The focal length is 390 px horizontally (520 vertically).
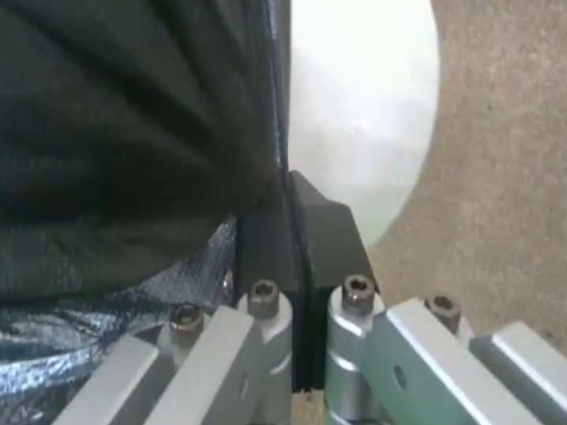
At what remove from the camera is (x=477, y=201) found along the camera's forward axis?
446 millimetres

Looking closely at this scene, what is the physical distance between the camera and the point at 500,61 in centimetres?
47.7

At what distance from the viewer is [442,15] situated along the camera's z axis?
0.536 m

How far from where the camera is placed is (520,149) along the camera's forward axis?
43.7 centimetres

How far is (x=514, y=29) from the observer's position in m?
0.481

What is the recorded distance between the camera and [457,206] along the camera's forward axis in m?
0.457

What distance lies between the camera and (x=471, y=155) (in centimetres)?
46.2

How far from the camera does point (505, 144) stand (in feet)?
1.461

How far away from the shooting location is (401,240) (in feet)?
1.559
